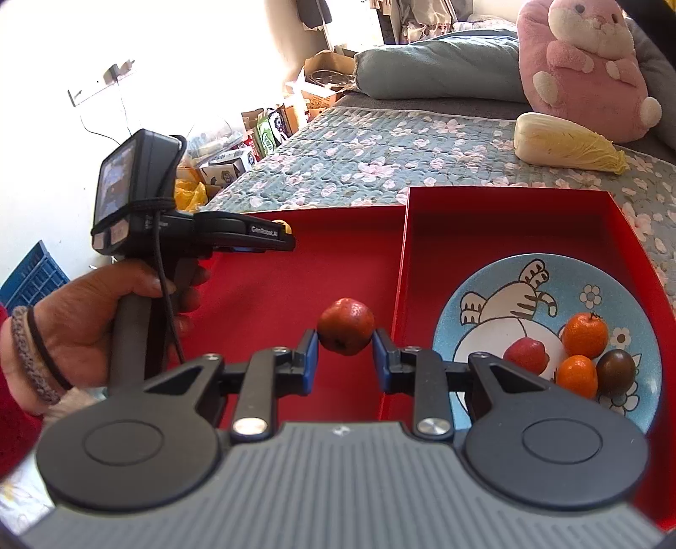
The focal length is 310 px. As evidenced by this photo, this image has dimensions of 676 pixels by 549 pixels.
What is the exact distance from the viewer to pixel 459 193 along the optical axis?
0.982ft

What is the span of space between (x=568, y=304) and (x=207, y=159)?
52.23 inches

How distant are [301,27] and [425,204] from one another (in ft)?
7.105

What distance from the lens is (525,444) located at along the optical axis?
0.046 meters

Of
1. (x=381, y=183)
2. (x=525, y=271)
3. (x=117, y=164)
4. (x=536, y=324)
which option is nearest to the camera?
(x=117, y=164)

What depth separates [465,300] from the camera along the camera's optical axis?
9.60 inches

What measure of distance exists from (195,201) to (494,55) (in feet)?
3.570

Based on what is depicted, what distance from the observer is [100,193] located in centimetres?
16.9

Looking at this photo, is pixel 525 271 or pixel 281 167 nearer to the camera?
pixel 525 271

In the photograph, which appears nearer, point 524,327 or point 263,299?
point 524,327

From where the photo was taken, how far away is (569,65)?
1.235 ft

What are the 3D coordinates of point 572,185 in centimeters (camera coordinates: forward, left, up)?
(35.2, -32.6, 10.6)

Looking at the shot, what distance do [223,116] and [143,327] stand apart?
1.257m

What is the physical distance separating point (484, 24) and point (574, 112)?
5.742 ft

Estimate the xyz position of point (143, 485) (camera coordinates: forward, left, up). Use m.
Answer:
(0.034, 0.034, -0.038)

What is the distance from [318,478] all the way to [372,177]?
45.5 cm

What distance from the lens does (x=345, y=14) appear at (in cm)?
176.7

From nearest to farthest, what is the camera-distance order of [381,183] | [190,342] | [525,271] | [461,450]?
[461,450]
[525,271]
[190,342]
[381,183]

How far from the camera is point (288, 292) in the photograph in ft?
1.070

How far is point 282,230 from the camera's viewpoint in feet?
0.805

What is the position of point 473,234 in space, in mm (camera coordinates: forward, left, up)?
(322, -142, 27)

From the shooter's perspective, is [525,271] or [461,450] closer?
[461,450]

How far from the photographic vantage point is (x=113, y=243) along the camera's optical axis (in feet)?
0.509
